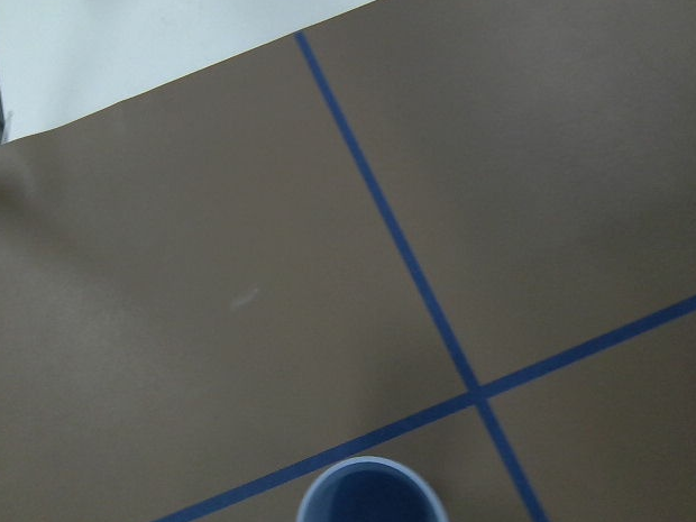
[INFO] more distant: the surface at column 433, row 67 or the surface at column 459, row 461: surface at column 433, row 67
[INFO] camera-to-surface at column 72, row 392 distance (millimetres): 430
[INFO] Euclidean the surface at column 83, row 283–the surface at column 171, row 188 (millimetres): 116
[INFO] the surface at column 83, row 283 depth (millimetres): 465
